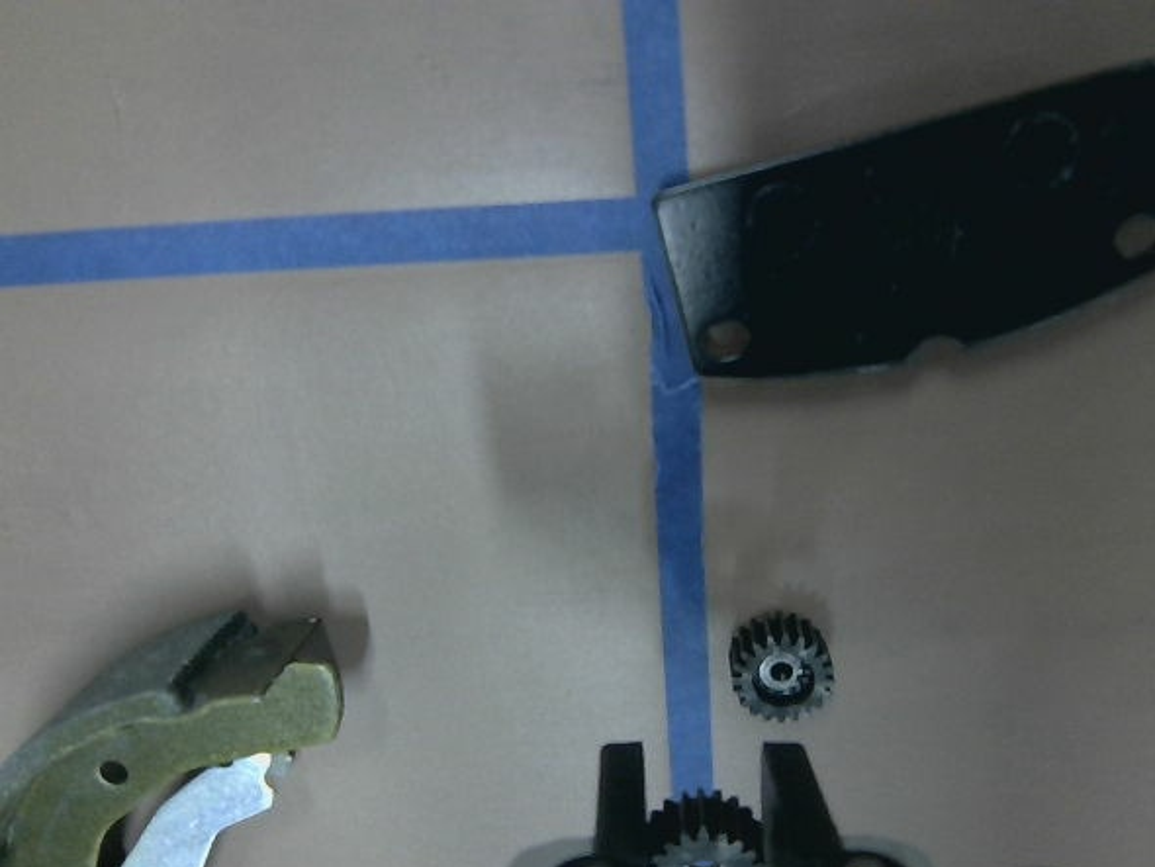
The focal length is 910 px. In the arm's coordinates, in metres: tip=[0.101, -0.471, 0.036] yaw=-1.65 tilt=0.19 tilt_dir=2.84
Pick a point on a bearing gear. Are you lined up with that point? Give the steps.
Bearing gear: at (780, 660)
Going straight down, the gripper lands at: (702, 798)
Gap right in the picture ≈ 0.017 m
Gap up in the picture ≈ 0.007 m
Picture right, in the arm's axes = (cos(yaw), sin(yaw)) = (cos(-1.65), sin(-1.65)) = (-0.079, -0.997)
Picture up, in the arm's axes = (-sin(yaw), cos(yaw)) = (0.997, -0.079)
Move = gap right × picture right + gap up × picture up = 0.017 × (-0.079, -0.997) + 0.007 × (0.997, -0.079) = (0.006, -0.018) m
Goal = tip + move = (0.101, -0.471) + (0.006, -0.018) = (0.107, -0.489) m
Distance to move = √(0.006² + (-0.018)²) = 0.019 m
Lined up (within 0.02 m)? 0.019 < 0.02, so yes
